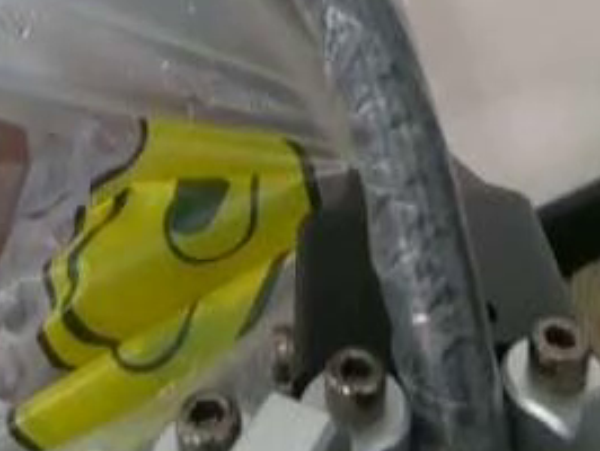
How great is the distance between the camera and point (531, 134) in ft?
1.49

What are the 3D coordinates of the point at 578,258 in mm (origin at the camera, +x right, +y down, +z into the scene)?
(188, 16, 487)

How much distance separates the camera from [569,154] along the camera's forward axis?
46.0 cm

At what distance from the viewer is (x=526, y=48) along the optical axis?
42.7 centimetres

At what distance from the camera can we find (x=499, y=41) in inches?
16.74

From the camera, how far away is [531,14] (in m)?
0.42

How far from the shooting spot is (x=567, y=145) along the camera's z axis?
1.501 ft

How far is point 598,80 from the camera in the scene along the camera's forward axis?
436mm

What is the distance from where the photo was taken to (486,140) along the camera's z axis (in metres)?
0.46

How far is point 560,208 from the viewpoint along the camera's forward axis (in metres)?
0.47
